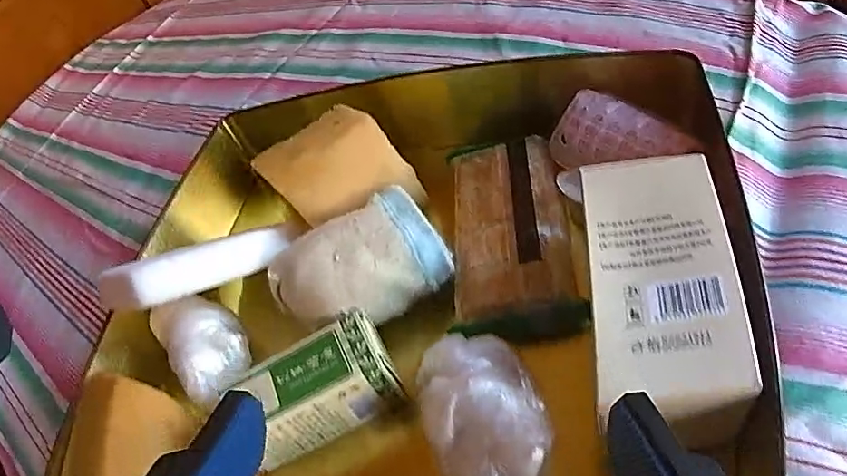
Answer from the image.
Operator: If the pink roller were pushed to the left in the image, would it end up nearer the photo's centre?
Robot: Yes.
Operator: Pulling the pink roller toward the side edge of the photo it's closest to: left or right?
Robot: Right.
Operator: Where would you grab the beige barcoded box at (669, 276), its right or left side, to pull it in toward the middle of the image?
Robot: Left.
